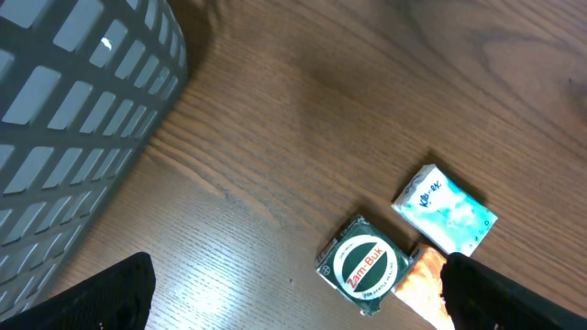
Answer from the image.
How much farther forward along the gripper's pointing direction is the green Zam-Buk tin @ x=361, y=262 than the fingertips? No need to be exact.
0.13m
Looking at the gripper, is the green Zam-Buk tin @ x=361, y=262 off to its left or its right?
right
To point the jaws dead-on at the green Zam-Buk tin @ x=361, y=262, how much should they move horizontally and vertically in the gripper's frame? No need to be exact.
right by 0.06m, down by 0.12m
